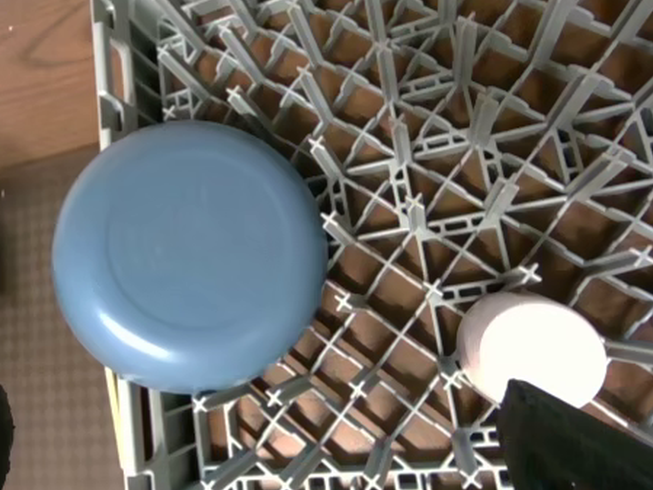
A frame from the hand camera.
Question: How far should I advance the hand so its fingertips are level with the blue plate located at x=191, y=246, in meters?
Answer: Around 0.204 meters.

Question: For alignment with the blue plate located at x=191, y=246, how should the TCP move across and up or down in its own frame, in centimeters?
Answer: Left 4.5 centimeters; down 5.2 centimeters.

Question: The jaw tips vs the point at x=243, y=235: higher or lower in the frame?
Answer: Lower.

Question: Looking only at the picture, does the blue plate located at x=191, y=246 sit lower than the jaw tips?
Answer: No.

